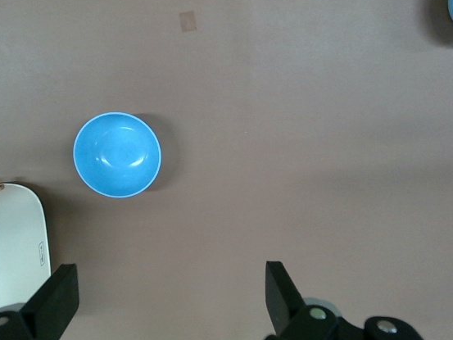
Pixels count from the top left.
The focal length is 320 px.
The distance between the lens and the blue bowl at [117, 153] is 54.0 cm.
The left-right offset of the blue bowl at [117, 153] with respect to the end effector is 11.9 cm left.
